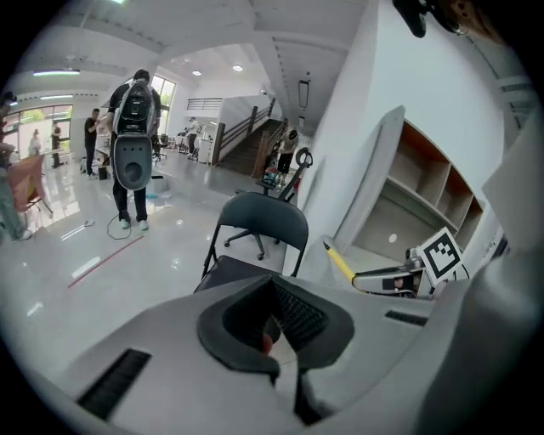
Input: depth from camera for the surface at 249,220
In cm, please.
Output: 59.0
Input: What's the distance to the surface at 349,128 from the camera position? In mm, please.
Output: 508
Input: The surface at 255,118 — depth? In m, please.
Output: 4.549
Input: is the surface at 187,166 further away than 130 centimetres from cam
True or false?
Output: true
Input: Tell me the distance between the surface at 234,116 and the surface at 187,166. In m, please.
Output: 2.231
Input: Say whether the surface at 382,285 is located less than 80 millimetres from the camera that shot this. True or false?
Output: false
